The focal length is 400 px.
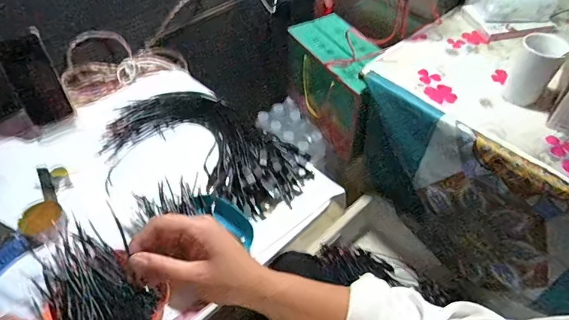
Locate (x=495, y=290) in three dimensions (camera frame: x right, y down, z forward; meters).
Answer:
(0.475, 0.294, 0.890)

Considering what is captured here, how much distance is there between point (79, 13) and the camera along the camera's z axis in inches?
30.84

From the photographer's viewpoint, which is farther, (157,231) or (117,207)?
(117,207)

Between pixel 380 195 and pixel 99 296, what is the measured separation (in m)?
0.73

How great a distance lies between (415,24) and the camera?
36.05 inches

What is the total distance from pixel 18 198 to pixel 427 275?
0.93 meters

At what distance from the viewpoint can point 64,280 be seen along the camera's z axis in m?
0.52

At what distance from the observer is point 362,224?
1.11m

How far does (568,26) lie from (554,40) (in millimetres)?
344

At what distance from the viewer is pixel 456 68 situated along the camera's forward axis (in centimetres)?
87.7

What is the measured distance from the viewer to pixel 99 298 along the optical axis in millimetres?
519

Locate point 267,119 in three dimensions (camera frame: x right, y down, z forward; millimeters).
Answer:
(-52, -122, 1197)

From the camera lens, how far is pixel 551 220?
0.70m

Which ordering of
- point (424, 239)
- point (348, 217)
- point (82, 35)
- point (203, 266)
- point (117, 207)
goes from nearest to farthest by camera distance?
point (203, 266) → point (117, 207) → point (82, 35) → point (424, 239) → point (348, 217)

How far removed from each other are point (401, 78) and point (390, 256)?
0.50 meters

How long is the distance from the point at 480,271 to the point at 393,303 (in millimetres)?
590

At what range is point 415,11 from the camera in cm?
90.4

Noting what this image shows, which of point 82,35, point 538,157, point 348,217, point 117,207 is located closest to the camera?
point 117,207

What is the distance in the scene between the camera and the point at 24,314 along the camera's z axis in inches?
21.16

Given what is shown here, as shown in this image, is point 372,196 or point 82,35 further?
point 372,196

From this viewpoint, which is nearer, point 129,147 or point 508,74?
point 129,147

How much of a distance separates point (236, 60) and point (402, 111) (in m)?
0.48

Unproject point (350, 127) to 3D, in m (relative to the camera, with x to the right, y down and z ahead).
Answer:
(0.174, -0.084, 1.039)
